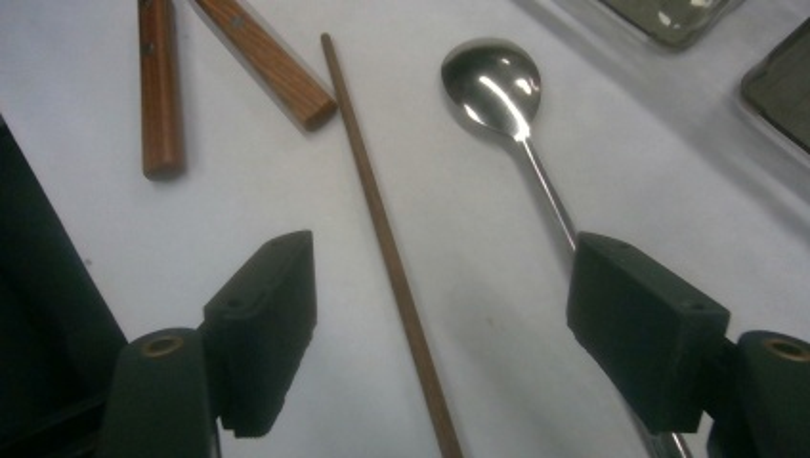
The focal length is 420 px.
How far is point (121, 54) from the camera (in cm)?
19.9
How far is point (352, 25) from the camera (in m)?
0.189
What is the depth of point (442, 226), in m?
0.159
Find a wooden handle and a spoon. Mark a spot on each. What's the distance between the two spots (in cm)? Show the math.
Wooden handle: at (297, 88), depth ~ 17.1 cm
Spoon: at (490, 73), depth ~ 17.1 cm
Offset in the image plane ~ 8.0 cm
Depth offset = 17.1 - 17.1 = 0.0 cm
Straight-line distance = sqrt(offset in the image plane**2 + depth offset**2) = sqrt(8.0**2 + 0.0**2) = 8.0 cm
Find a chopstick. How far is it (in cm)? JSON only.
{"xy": [417, 342], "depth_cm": 14.6}
